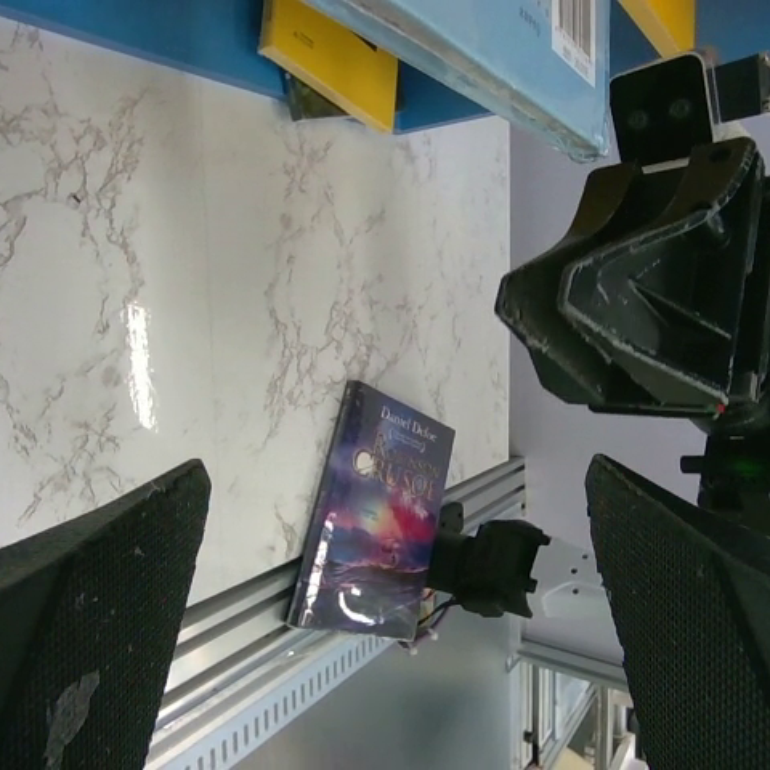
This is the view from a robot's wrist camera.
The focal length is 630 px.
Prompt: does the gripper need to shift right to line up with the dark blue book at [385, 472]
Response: no

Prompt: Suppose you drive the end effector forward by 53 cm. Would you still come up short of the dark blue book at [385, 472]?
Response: no

